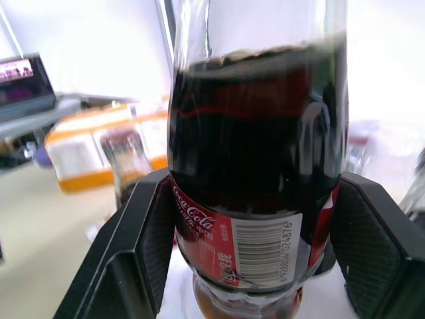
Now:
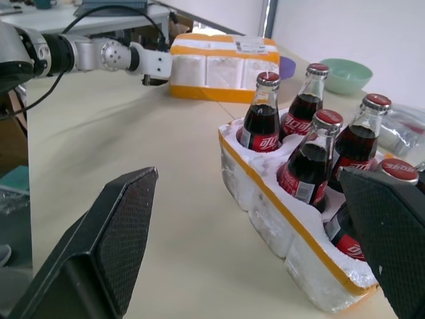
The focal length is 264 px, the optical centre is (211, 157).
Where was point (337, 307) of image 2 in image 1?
out of view
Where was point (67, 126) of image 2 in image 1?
out of view
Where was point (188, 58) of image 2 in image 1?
[67, 144]
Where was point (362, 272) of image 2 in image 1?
out of view
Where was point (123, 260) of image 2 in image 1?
on the gripper
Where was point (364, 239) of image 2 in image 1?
on the gripper
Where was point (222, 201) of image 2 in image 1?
out of view
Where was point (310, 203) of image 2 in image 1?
out of view
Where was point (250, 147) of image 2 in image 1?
hidden
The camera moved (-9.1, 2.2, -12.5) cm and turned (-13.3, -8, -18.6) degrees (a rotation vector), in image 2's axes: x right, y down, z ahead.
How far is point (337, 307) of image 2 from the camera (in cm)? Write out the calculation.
Same point in image 1: out of view, so can't triangulate
Depth ≈ 25.7 cm
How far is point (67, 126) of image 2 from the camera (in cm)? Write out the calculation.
Same point in image 1: out of view, so can't triangulate
Depth ≈ 51.3 cm
